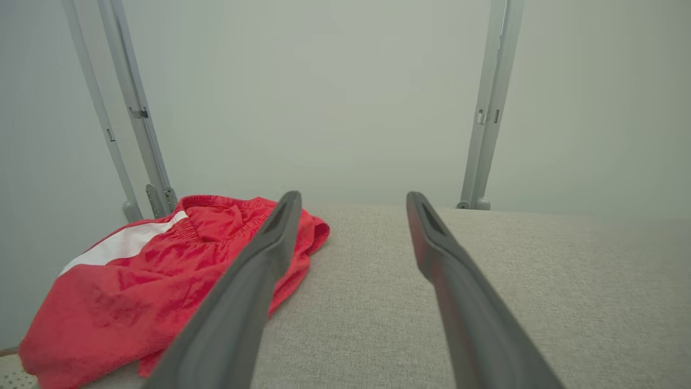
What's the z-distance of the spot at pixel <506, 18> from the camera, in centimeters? Roughly 59.0cm from the viewpoint.
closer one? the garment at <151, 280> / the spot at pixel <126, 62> The closer one is the garment at <151, 280>.
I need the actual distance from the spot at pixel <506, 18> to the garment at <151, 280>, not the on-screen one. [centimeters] 80.6cm or so.
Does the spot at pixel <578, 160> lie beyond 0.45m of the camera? Yes.
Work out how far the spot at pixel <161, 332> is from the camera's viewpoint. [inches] Roughly 8.3in.
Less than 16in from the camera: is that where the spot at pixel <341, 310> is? Yes.
